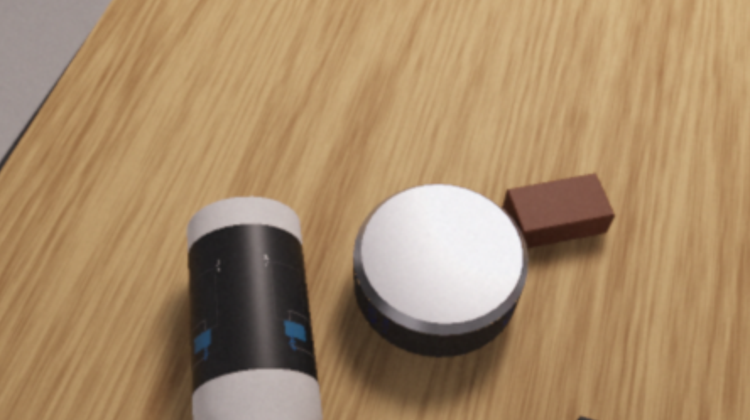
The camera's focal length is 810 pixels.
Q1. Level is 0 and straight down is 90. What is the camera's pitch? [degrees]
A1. 56

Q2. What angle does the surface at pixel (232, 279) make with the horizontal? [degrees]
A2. 10

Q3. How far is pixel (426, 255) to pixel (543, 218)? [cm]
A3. 7.2

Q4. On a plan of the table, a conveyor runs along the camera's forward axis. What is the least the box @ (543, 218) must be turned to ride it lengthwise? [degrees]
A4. 76

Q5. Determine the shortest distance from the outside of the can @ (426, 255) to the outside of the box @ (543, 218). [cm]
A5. 0.7

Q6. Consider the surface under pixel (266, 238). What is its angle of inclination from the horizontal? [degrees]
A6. 25

